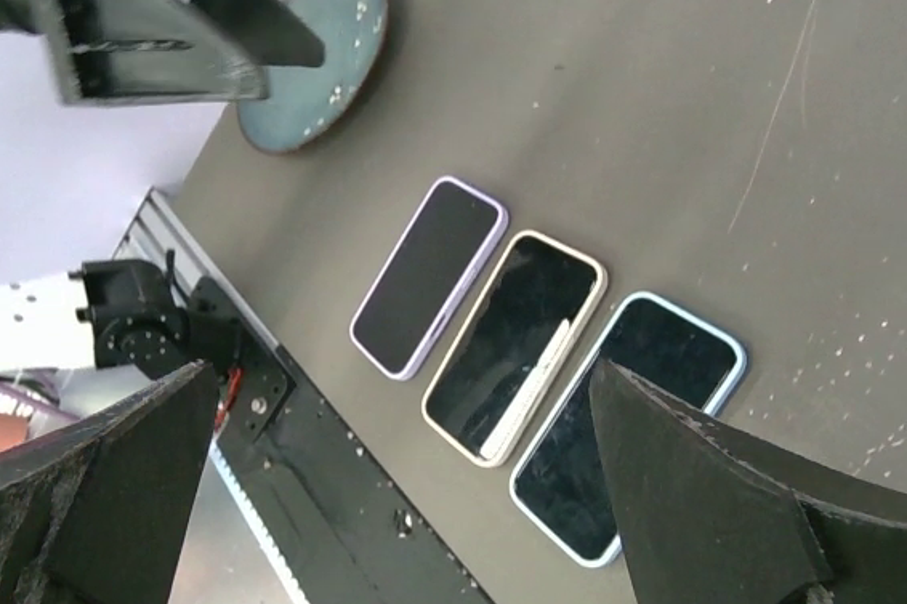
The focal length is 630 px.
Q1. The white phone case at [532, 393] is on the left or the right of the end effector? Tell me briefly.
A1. With the gripper as reference, the white phone case at [532, 393] sits to the right.

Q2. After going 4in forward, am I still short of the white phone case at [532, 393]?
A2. Yes

